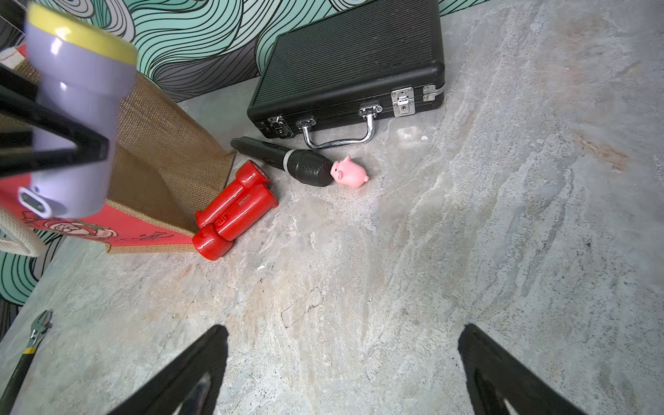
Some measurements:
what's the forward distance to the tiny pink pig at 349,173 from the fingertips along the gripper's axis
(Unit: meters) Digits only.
0.221
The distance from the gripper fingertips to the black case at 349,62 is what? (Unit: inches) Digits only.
13.9
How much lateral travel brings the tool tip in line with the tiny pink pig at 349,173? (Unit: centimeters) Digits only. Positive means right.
+1.2
